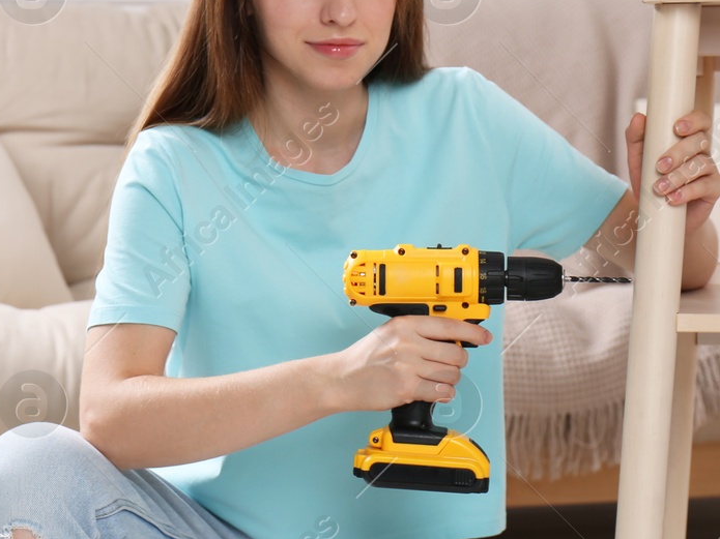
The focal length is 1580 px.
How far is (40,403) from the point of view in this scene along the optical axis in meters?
2.00

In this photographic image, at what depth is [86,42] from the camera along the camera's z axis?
271cm

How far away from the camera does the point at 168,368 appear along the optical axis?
137 centimetres

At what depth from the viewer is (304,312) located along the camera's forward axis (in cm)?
133

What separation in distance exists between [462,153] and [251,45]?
207mm

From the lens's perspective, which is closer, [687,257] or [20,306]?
[687,257]

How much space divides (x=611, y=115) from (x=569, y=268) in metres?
0.32

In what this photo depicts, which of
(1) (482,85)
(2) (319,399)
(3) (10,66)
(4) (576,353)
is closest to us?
(2) (319,399)

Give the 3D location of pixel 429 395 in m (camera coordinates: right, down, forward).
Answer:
(0.05, 0.09, 1.15)

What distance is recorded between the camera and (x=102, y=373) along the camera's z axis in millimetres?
1244

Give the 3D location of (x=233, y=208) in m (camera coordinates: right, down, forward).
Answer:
(-0.11, -0.05, 1.33)

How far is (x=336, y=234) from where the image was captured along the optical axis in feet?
4.41

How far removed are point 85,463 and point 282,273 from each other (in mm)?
231

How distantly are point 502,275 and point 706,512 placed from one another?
2.02 m

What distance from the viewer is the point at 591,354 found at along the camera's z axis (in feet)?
6.95

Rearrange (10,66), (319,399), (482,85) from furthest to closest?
(10,66), (482,85), (319,399)

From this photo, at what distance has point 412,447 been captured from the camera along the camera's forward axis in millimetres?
1159

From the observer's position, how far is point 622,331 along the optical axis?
215 cm

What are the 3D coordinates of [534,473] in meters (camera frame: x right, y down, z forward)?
(0.23, 0.27, 2.13)

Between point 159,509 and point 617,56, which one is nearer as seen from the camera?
point 159,509

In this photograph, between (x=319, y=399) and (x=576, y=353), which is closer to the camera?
(x=319, y=399)

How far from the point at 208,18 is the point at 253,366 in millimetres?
299

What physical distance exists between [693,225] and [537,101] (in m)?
1.41
